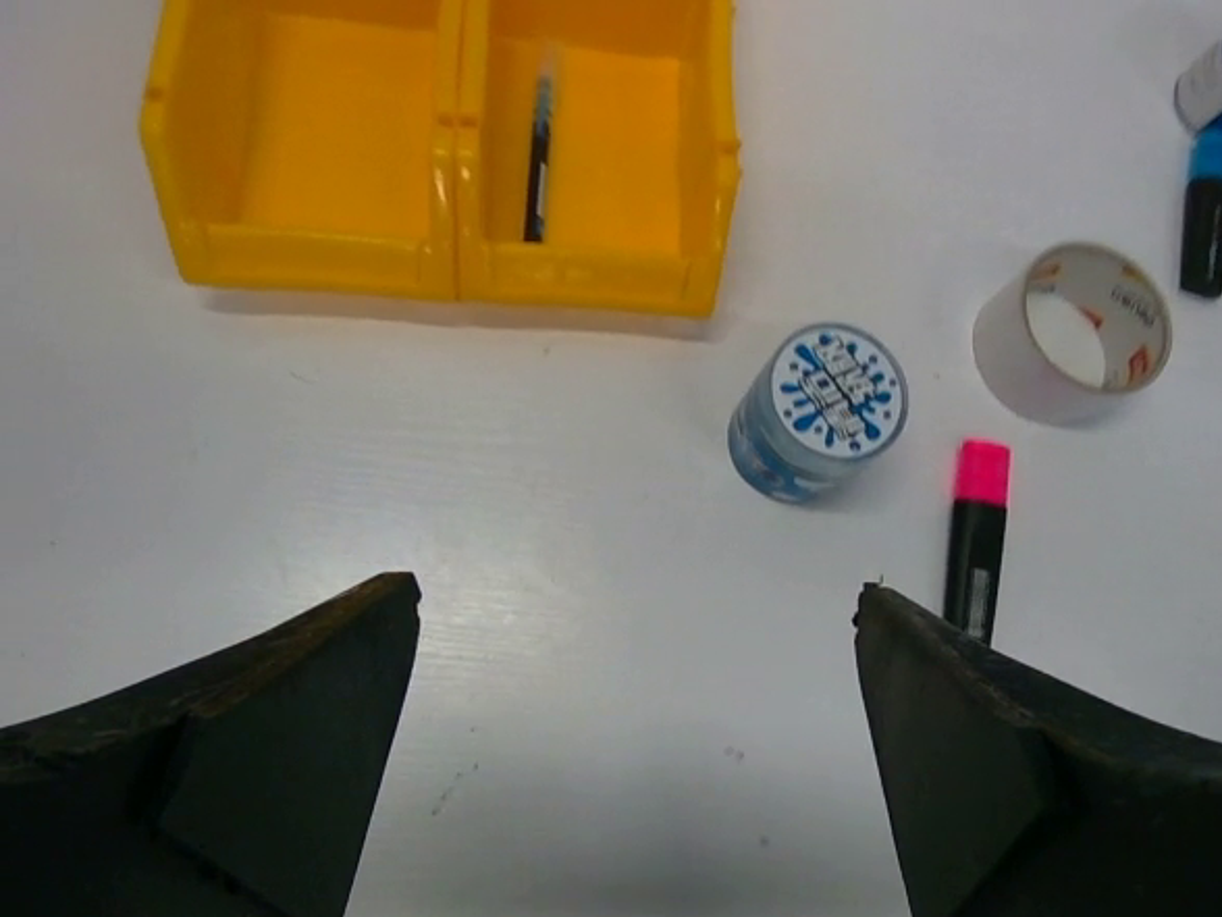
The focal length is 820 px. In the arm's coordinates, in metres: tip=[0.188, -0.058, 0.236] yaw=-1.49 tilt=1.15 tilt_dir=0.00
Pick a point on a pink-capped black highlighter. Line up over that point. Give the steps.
Pink-capped black highlighter: pixel (986, 462)
Where the gripper would land: (563, 670)
Offset right in the picture: about 0.207 m
Offset up in the picture: about 0.105 m
Picture right, in the arm's axes = (cos(yaw), sin(yaw)) = (cos(-1.49), sin(-1.49)) = (0.081, -0.997)
Picture up, in the arm's axes = (-sin(yaw), cos(yaw)) = (0.997, 0.081)
Move = offset right * picture right + offset up * picture up = 0.207 * (0.081, -0.997) + 0.105 * (0.997, 0.081) = (0.121, -0.198) m
Goal = tip + move = (0.188, -0.058) + (0.121, -0.198) = (0.309, -0.256) m
Distance to move = sqrt(0.121^2 + (-0.198)^2) = 0.232 m
Lined up before the move (within 0.02 m)? 0.232 >= 0.02, so no
